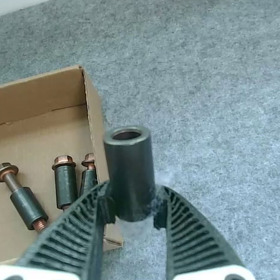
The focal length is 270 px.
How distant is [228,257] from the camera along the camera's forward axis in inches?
3.21

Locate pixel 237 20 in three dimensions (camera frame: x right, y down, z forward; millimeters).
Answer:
(104, -128, 289)

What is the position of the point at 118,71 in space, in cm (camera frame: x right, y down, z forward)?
(-2.2, -7.2, 29.0)

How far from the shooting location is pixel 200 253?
85 mm

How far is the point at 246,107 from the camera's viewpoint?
0.247 m

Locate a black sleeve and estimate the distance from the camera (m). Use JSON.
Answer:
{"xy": [130, 172], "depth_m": 0.103}

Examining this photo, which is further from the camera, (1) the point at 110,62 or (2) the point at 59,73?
(1) the point at 110,62

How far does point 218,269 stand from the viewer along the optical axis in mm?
76

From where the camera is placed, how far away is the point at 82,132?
26.7 centimetres

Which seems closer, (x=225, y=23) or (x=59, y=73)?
(x=59, y=73)

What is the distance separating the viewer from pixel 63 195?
0.739ft

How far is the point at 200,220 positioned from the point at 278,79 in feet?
0.681

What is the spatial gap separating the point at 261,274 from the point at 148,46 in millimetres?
236

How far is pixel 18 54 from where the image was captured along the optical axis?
0.327m

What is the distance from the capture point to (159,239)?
0.216 meters

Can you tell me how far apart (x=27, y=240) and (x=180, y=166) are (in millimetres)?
142

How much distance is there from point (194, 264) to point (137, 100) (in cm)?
20.6

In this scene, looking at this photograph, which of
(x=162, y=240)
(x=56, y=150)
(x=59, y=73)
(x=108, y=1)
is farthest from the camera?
(x=108, y=1)
